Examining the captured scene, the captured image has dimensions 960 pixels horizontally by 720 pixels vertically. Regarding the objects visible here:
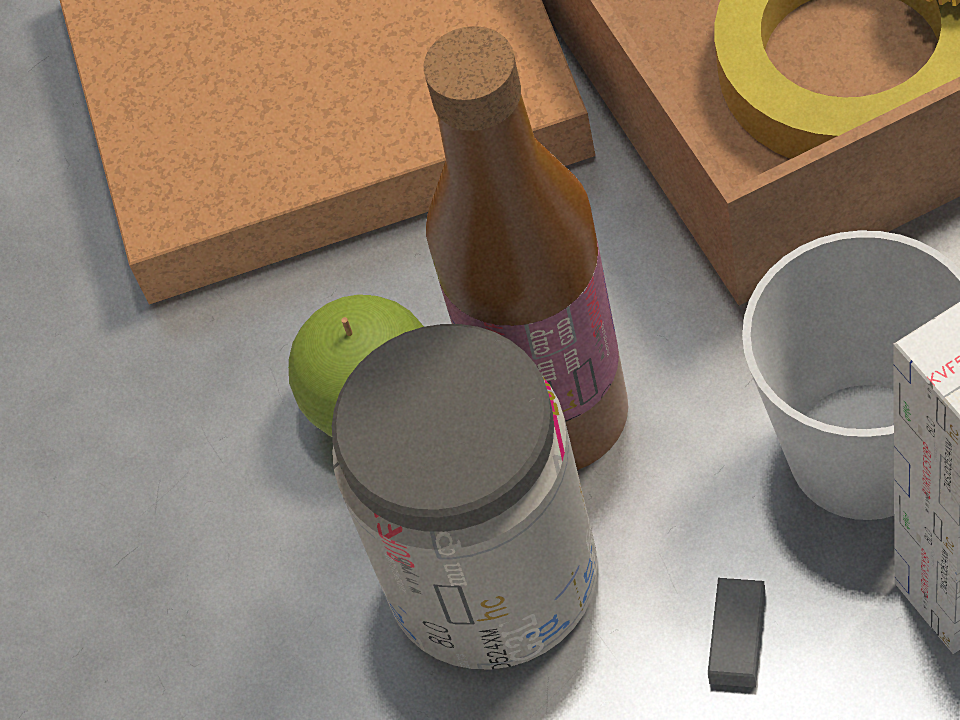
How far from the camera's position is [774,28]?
1062 mm

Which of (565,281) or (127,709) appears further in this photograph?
(127,709)

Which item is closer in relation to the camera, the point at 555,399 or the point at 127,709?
the point at 555,399

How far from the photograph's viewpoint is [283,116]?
1.04 m

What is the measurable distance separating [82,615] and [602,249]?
0.864ft

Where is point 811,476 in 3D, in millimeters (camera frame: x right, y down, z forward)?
(125, 44, 915)

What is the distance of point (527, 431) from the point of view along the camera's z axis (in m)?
0.83

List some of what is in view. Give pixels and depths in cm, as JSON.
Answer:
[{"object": "bottle", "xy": [520, 237], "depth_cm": 83.9}, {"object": "block", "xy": [736, 632], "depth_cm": 91.1}]

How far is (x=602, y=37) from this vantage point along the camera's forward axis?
3.299 ft

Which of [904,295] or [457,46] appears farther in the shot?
[904,295]

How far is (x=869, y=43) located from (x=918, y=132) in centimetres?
10.8

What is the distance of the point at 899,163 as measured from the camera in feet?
3.17

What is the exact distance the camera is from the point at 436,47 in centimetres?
79.4

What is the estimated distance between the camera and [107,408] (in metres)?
1.02

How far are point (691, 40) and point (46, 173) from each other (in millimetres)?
294

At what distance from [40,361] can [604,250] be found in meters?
0.24

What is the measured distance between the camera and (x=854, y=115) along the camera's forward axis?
1.00 metres

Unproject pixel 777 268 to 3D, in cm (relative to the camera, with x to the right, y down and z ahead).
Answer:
(11.0, -3.4, 89.6)
